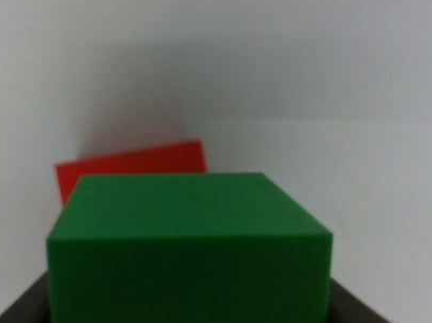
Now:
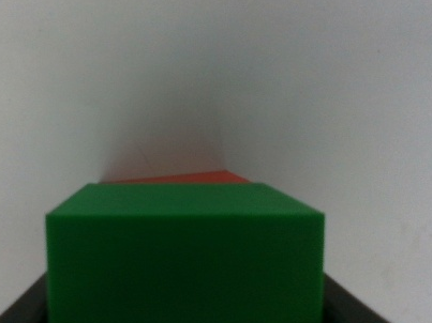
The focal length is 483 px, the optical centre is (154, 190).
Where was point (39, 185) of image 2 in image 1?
[22, 163]
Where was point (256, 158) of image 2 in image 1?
[215, 127]
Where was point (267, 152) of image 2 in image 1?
[224, 121]
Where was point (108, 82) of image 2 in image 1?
[78, 68]
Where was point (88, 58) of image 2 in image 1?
[58, 48]
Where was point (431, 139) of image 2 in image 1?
[372, 99]
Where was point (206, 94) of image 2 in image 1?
[165, 73]
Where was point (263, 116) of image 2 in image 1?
[218, 88]
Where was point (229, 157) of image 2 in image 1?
[191, 127]
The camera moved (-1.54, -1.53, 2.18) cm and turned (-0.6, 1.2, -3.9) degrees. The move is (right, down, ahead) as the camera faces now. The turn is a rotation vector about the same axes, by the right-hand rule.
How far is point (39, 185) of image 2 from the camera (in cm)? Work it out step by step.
Same point in image 1: (22, 163)
Lens distortion: small
With the camera's turn undone = (22, 163) rotated by (0.6, -1.2, 3.9) degrees = (13, 148)
Shift in y = 148 - 185 = -37 px
Pixels from centre = 148 - 190 = -42 px
Depth = (focal length * move down - pixels from centre * move ahead) / shift = (483 * (-1.53) - (-42) * 2.18) / (-37) = (-738.99 - (-91.56)) / (-37) = -647.43 / (-37) = 17.5 cm
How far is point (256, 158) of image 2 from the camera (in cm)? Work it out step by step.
Same point in image 1: (215, 127)
Lens distortion: small
With the camera's turn undone = (215, 127) rotated by (0.6, -1.2, 3.9) degrees = (209, 126)
Shift in x = 209 - 256 = -47 px
Pixels from centre = 209 - 154 = 55 px
Depth = (focal length * move right - pixels from centre * move ahead) / shift = (483 * (-1.54) - 55 * 2.18) / (-47) = (-743.82 - 119.9) / (-47) = -863.72 / (-47) = 18.4 cm
